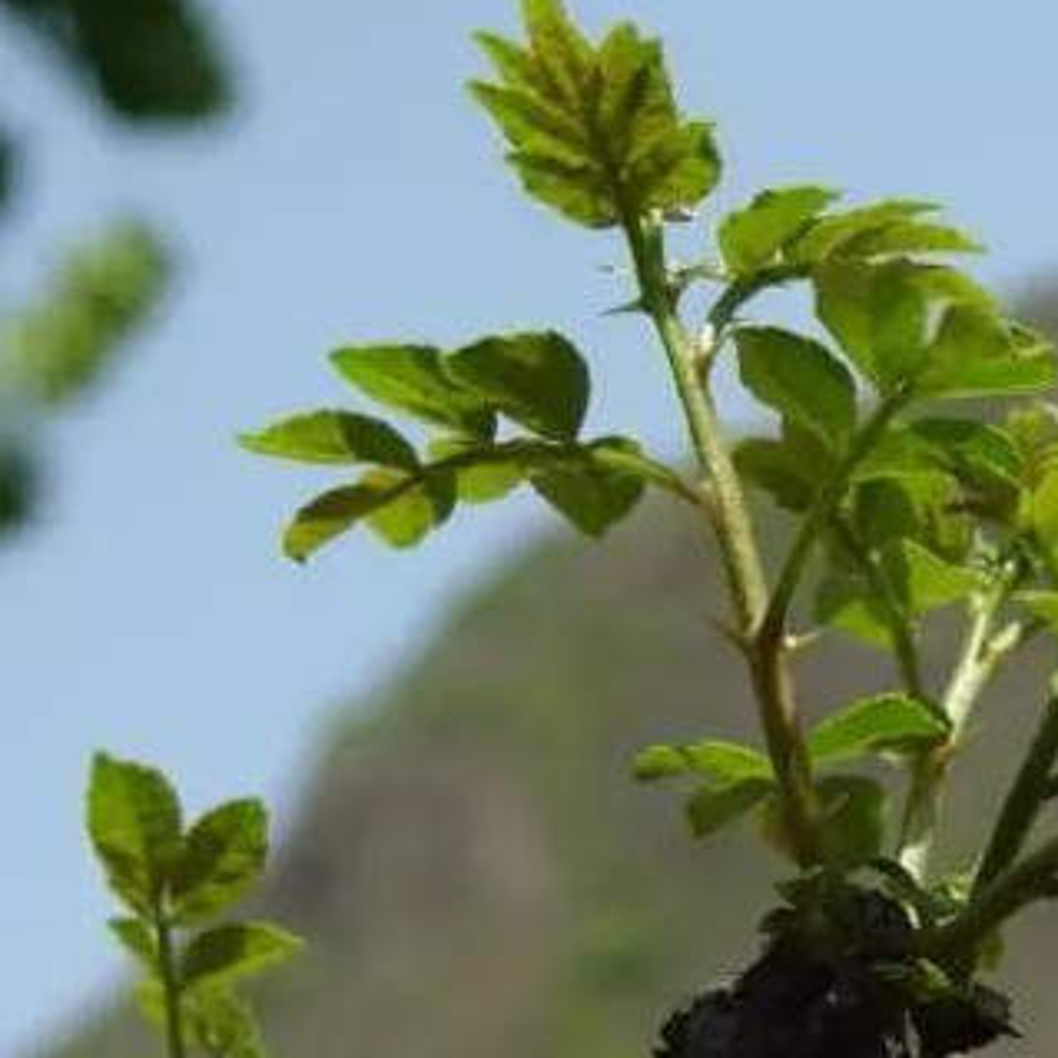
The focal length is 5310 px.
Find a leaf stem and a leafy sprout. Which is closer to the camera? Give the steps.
Leaf stem: pixel (731, 538), depth: about 66.8 cm
Leafy sprout: pixel (194, 936), depth: about 74.0 cm
Compare the depths: 66.8 < 74.0
Closer to the camera: leaf stem
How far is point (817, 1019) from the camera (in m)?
0.665
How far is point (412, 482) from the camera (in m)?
0.692
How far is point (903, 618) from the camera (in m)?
0.713
